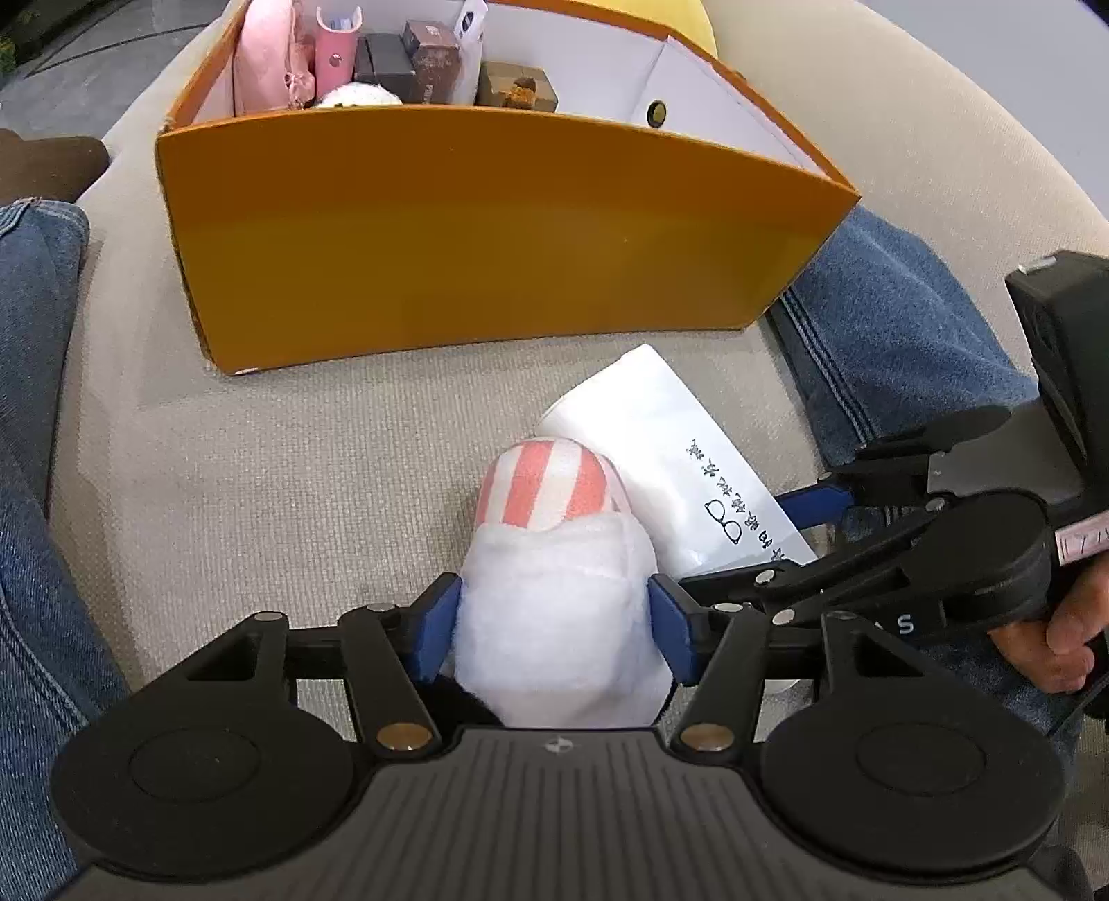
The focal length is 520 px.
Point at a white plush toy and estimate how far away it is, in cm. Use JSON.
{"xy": [555, 609], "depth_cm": 13.1}
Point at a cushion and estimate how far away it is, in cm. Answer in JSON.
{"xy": [278, 472], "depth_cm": 18.3}
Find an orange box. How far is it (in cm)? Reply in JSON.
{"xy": [484, 229], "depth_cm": 16.4}
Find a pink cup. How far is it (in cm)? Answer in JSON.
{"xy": [336, 53], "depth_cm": 17.2}
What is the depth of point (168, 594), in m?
0.148
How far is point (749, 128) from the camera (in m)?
0.251
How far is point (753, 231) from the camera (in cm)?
20.7
